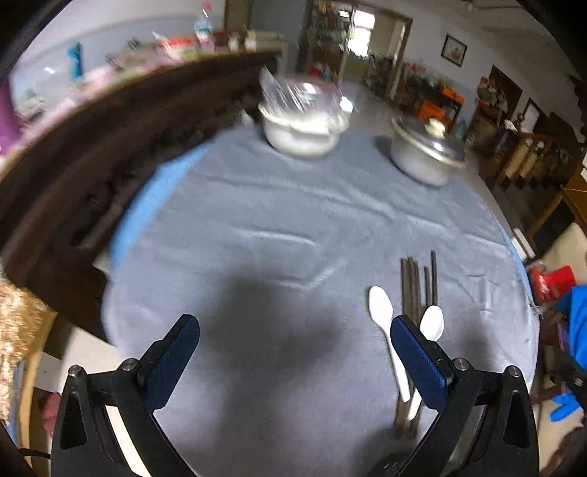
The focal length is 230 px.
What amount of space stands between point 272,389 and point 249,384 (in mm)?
22

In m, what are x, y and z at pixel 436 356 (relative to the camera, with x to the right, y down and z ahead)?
(0.057, 0.042, 0.070)

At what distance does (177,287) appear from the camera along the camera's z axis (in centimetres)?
23.3

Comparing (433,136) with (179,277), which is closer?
(179,277)

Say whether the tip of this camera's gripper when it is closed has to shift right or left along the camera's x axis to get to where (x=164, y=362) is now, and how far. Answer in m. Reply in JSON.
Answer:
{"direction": "left", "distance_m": 0.051}

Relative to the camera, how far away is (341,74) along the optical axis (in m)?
3.27

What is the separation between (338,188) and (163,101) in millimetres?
348

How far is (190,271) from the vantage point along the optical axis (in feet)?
0.81

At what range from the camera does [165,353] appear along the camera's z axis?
7.4 cm

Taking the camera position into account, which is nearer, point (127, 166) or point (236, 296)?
point (236, 296)

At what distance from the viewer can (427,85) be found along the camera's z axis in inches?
95.81

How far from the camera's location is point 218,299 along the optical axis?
0.768 feet

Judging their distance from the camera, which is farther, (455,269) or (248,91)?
(248,91)

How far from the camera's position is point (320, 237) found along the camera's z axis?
305mm

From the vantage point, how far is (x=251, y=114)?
27.82 inches

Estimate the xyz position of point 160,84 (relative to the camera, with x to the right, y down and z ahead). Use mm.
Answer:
(-213, -269, 237)

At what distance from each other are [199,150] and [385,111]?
11.797 ft

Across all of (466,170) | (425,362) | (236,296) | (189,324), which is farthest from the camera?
(466,170)

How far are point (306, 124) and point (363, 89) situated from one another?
4728 mm

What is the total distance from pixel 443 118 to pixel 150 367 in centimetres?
455.1

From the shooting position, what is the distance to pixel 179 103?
1.016 feet

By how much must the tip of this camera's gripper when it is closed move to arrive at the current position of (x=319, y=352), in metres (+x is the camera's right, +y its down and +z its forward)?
(0.027, 0.069, 0.084)

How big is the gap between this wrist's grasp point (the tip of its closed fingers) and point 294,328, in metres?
0.11

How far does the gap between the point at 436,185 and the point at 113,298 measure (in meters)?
0.64

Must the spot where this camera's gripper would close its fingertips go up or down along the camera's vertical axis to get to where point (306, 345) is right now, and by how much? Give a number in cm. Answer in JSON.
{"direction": "down", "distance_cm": 6.1}

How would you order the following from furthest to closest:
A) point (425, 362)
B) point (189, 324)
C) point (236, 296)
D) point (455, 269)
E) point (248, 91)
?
point (248, 91) > point (455, 269) > point (236, 296) > point (189, 324) > point (425, 362)

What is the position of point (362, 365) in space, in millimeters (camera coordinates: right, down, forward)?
(73, 121, 209)
